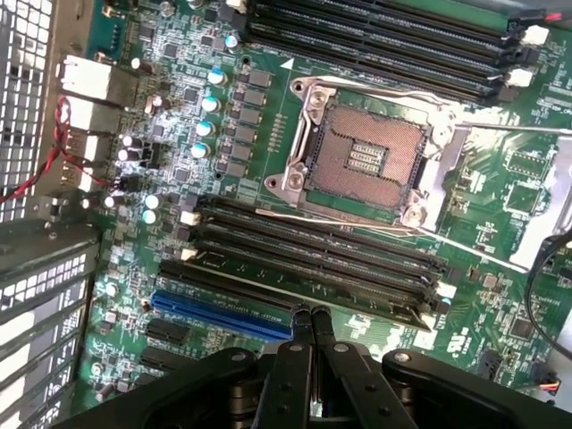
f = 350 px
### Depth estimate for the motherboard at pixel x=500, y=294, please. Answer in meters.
Approximately 0.206 meters

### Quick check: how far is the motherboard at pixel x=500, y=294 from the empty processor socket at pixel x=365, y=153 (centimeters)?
Approximately 11.7 centimeters

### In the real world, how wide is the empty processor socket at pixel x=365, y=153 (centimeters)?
Approximately 5.7 centimeters

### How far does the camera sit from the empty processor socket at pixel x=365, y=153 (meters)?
Approximately 0.197 meters

